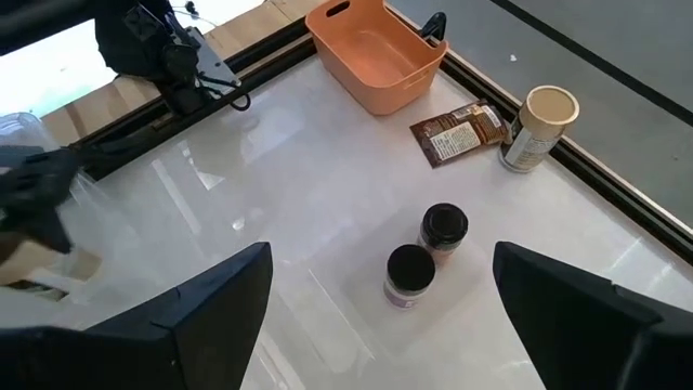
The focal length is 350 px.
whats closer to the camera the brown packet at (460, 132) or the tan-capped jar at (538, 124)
the tan-capped jar

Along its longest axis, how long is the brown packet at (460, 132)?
about 4.9 inches

